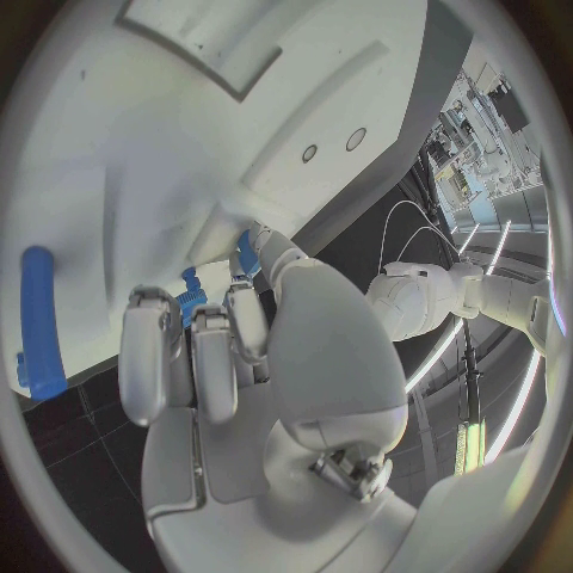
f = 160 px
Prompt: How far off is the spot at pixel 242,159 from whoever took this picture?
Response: 3.0 inches

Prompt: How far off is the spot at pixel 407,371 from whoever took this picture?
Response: 35.6 inches

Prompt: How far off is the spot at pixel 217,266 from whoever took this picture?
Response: 6.6 inches

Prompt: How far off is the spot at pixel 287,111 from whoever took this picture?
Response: 2.5 inches

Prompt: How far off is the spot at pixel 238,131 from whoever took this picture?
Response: 2.4 inches

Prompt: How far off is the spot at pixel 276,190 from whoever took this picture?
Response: 4.4 inches

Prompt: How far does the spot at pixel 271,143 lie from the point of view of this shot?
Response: 3.1 inches

